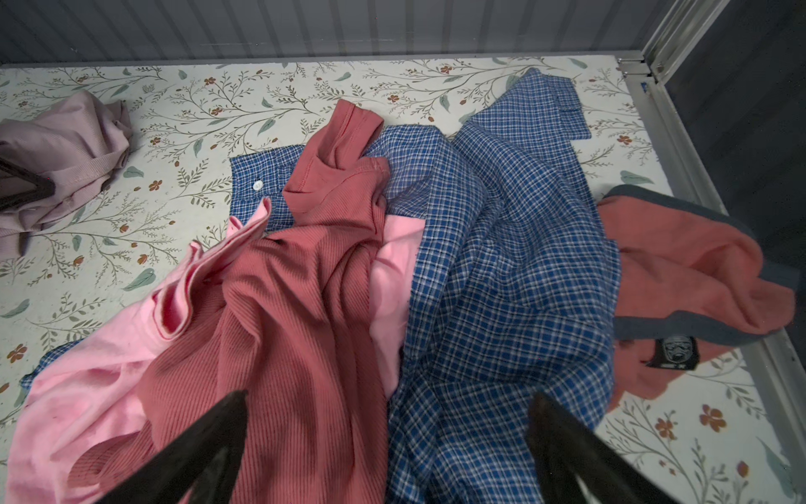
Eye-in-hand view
Verify: TCP axis passes within 50 mm of the blue-checked shirt @ <502, 270>. Return JSON.

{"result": false}

Sideways, where's the bright pink cloth @ <87, 383> compared to the fingertips in mm? Return JSON. Positive means right.

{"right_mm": -195}

What is the forward (approach-axis) distance from the jaw tips to the blue-checked shirt @ <502, 270> in mm? Return JSON.

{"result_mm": 110}

Is the bright pink cloth @ <87, 383> beyond where the jaws end up after a 200 mm advance along their pointing direction? Return JSON.

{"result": false}

